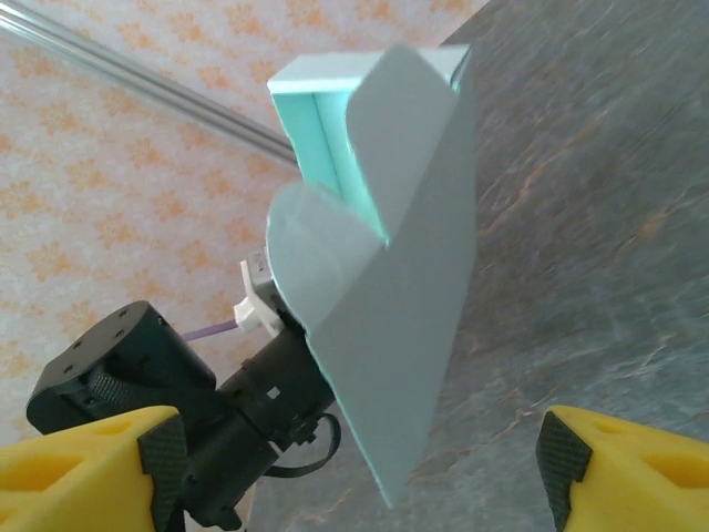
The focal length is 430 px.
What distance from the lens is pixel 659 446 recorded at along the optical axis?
71 millimetres

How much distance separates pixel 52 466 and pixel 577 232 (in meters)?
0.324

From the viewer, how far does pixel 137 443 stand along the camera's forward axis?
0.075 meters

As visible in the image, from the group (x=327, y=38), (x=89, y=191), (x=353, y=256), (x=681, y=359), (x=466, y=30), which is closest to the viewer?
(x=353, y=256)

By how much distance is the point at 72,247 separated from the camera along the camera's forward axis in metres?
0.623

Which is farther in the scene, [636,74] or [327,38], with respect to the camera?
[327,38]

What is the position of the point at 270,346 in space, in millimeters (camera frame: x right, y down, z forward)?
(-55, 52, 271)

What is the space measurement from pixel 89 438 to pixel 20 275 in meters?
0.655

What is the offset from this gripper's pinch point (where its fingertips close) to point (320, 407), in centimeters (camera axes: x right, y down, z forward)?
(-2.3, 5.2, 16.7)

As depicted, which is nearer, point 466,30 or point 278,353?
point 278,353

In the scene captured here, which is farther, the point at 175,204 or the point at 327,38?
the point at 175,204

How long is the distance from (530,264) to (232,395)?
9.37 inches

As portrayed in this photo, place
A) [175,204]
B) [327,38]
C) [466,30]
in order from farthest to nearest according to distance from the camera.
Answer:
[175,204]
[327,38]
[466,30]

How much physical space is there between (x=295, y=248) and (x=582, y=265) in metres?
0.253

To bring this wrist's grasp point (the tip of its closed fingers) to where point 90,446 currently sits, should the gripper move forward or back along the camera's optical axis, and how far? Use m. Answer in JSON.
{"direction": "back", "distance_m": 0.022}

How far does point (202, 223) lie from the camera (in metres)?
0.737

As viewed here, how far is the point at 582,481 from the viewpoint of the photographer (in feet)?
0.249

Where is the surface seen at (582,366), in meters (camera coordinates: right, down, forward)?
(0.145, 0.067, 0.279)

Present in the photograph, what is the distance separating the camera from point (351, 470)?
0.442 meters

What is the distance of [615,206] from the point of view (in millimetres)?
294

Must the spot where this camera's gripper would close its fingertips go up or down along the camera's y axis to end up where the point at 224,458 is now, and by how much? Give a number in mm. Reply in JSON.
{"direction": "down", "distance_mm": 70}

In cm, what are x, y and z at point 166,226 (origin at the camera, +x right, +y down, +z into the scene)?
(-31.3, -5.8, 70.3)

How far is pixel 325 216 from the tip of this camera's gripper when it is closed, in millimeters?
58

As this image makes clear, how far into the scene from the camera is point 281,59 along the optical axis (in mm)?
653

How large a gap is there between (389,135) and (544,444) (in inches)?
4.01

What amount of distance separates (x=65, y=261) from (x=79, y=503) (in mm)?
673

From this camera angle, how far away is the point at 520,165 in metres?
0.380
